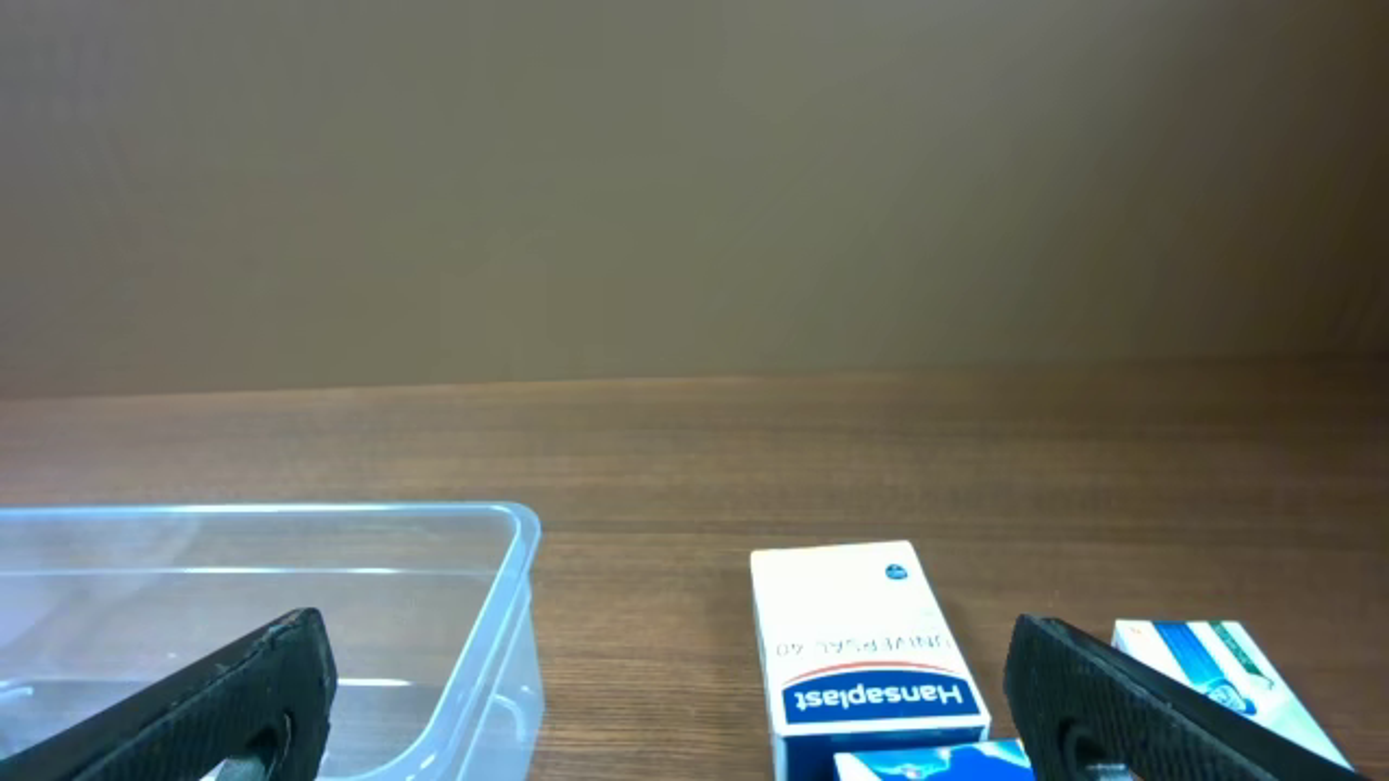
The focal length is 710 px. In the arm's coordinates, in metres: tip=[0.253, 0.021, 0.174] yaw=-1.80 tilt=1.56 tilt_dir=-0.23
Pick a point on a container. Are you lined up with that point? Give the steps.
Container: pixel (137, 584)
Where the gripper would land, going straight down: below the image
Gap right in the image ≈ -0.261 m
Gap up in the image ≈ 0.178 m
Image right, in the arm's axes = (cos(yaw), sin(yaw)) = (cos(-1.80), sin(-1.80)) = (-0.227, -0.974)
Image up, in the arm's axes = (-sin(yaw), cos(yaw)) = (0.974, -0.227)
Move = gap right · image right + gap up · image up = -0.261 · (-0.227, -0.974) + 0.178 · (0.974, -0.227) = (0.233, 0.214) m
Target = tip + move = (0.253, 0.021) + (0.233, 0.214) = (0.486, 0.235) m
Length of the move = √(0.233² + 0.214²) = 0.316 m
Lined up (within 0.02 m)? 0.316 ≥ 0.02, so no
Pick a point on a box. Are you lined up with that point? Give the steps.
Box: pixel (864, 673)
Where the gripper would land, going straight down: below the image
Gap right in the image ≈ 0.060 m
Gap up in the image ≈ 0.134 m
Image right, in the arm's axes = (cos(yaw), sin(yaw)) = (cos(-1.80), sin(-1.80)) = (-0.227, -0.974)
Image up, in the arm's axes = (-sin(yaw), cos(yaw)) = (0.974, -0.227)
Move = gap right · image right + gap up · image up = 0.060 · (-0.227, -0.974) + 0.134 · (0.974, -0.227) = (0.117, -0.089) m
Target = tip + move = (0.253, 0.021) + (0.117, -0.089) = (0.370, -0.068) m
Length of the move = √(0.117² + (-0.089)²) = 0.147 m
Lined up (within 0.02 m)? 0.147 ≥ 0.02, so no
